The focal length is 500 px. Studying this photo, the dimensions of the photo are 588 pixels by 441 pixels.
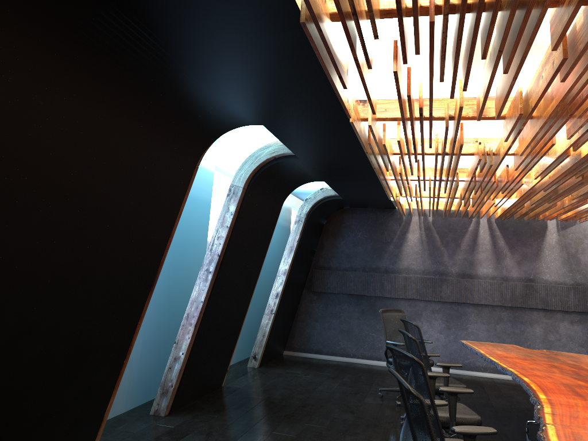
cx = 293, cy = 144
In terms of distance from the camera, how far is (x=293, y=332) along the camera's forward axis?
34.1 ft

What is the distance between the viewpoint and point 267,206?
7.08 meters

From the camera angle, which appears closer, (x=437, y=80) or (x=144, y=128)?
(x=144, y=128)

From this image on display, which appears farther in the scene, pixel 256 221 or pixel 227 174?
pixel 227 174

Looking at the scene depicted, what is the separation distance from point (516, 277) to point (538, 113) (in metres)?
6.71

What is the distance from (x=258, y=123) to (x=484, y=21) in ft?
8.38

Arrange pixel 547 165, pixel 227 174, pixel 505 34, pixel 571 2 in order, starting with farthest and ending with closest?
pixel 227 174 → pixel 547 165 → pixel 505 34 → pixel 571 2

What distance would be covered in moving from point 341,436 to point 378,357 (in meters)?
4.72

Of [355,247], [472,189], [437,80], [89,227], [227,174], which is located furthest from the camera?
[355,247]

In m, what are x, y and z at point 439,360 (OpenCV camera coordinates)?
(2.78, 4.11, 9.60)

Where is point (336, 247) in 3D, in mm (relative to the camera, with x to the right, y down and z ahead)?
(890, 2168, 10619)

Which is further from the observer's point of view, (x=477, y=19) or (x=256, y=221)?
(x=256, y=221)

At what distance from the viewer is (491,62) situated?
2938 millimetres

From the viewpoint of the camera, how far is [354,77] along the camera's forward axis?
4.88 m

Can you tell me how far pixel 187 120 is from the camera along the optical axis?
4.31 m

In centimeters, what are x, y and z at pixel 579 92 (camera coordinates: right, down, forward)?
(179, -33, 317)

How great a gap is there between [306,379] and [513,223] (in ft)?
16.4

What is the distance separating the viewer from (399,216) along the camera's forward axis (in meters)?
10.5

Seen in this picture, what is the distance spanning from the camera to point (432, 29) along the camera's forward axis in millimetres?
2478

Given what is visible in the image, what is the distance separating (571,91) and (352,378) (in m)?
6.83

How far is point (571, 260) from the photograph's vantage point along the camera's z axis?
9.46m

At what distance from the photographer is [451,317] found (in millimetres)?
9738

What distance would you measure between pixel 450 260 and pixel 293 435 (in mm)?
5634
